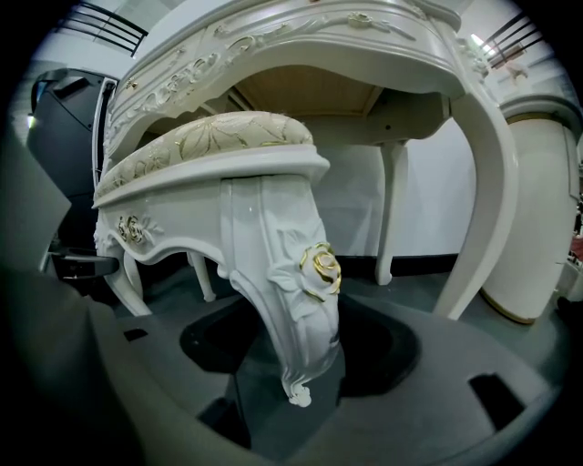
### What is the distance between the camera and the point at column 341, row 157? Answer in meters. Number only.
0.474

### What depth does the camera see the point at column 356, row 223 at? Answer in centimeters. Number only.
53.4

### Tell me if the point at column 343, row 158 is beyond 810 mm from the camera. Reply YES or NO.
NO

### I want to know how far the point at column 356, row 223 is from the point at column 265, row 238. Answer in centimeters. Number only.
54.1

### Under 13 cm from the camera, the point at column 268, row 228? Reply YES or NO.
YES

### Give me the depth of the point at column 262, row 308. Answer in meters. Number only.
0.065

